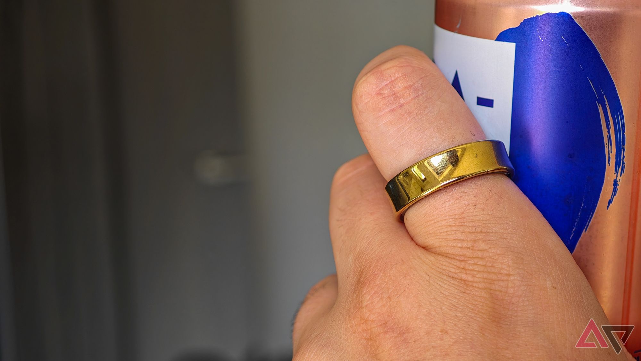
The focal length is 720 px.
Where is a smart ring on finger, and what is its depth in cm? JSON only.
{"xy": [446, 171], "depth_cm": 12.5}
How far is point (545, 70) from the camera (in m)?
0.126
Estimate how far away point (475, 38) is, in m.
0.131
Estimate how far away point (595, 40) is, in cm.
12.4
